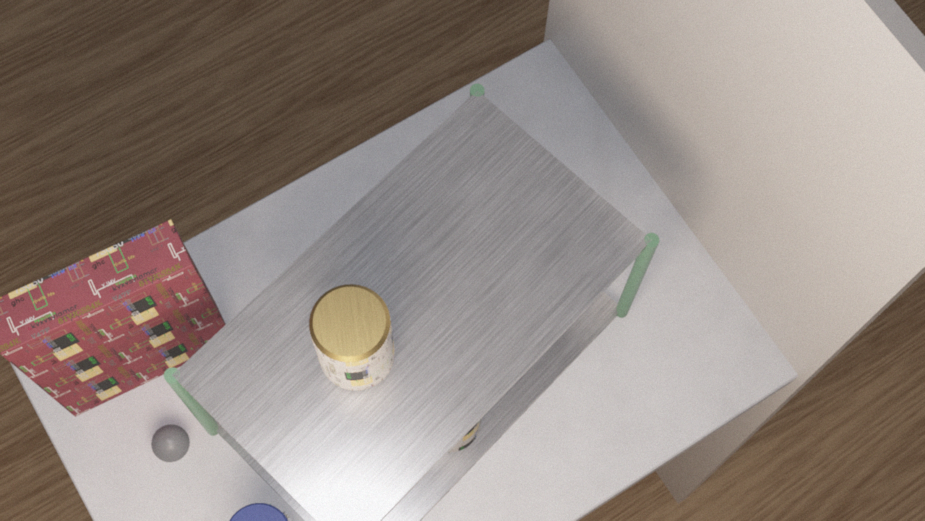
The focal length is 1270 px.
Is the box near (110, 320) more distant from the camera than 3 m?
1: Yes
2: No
2
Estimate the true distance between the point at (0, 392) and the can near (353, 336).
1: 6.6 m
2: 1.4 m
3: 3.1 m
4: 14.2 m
2
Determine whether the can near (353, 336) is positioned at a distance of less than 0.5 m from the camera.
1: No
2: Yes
1
